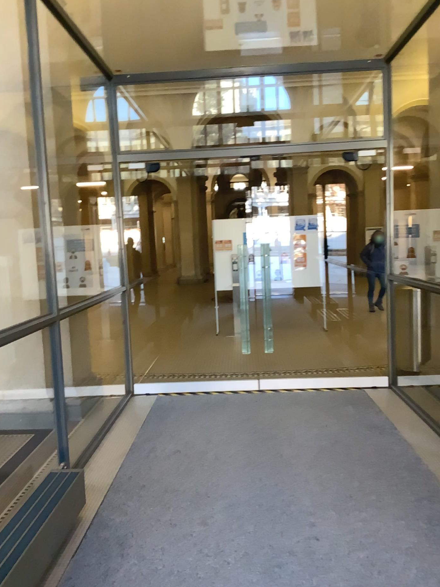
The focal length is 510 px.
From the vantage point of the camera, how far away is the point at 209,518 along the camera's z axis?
9.56ft

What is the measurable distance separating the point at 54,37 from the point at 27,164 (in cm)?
112

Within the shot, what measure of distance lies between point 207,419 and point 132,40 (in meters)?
3.20

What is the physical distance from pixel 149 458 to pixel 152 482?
368mm

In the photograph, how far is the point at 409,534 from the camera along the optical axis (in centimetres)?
265

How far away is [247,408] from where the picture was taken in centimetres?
470

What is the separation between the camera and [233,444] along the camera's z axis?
3923mm

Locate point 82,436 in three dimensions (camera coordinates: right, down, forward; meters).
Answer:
(-1.08, 1.13, 4.03)

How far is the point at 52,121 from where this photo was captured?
4.41 metres

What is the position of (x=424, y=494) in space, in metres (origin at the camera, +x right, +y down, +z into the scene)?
(1.21, 1.19, 3.03)

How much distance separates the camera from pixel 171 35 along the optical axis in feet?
13.1

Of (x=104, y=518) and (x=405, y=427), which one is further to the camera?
(x=405, y=427)

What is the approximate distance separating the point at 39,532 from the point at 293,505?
141 cm

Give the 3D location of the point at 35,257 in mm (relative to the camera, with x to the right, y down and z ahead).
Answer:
(-1666, -324, 4569)

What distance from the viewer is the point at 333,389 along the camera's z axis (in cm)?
494

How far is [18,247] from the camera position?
4509 millimetres

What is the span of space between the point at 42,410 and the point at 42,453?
94 centimetres

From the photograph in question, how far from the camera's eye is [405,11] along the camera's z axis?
377 centimetres

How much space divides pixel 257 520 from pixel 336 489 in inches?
23.0
